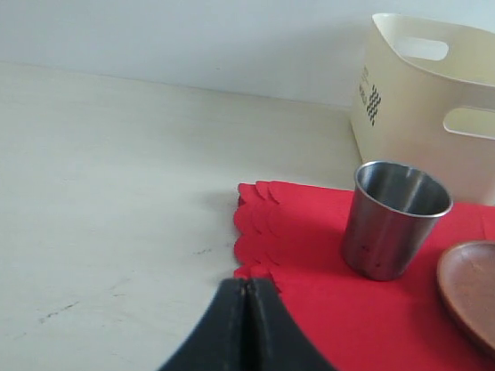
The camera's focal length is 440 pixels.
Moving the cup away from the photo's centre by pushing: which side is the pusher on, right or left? left
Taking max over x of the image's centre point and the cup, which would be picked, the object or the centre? the object
